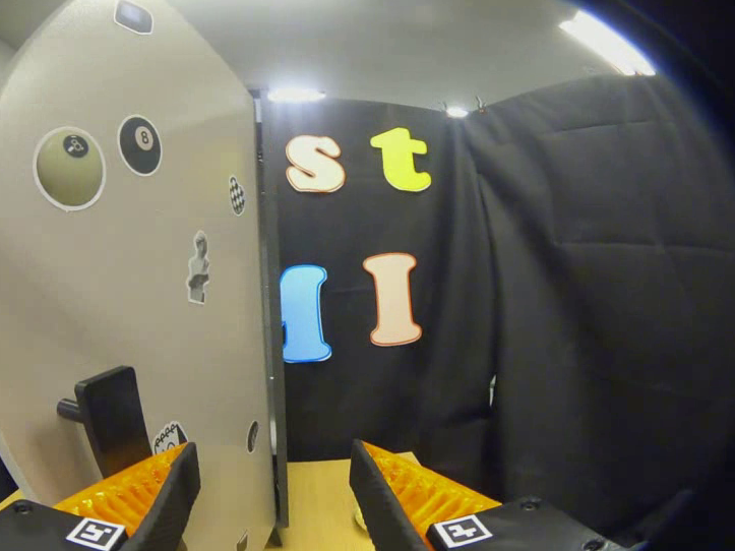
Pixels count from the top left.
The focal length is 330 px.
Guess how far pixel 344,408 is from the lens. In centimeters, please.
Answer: 82.3 centimeters.
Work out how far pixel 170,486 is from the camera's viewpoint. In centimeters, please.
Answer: It's about 7.9 centimeters away.
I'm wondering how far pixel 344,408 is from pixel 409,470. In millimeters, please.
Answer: They're about 786 millimeters apart.
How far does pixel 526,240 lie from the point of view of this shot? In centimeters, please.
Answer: 84.6 centimeters.
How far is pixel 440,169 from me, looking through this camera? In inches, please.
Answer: The camera is 41.9 inches from pixel 440,169.
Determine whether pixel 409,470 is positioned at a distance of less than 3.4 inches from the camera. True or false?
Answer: False.
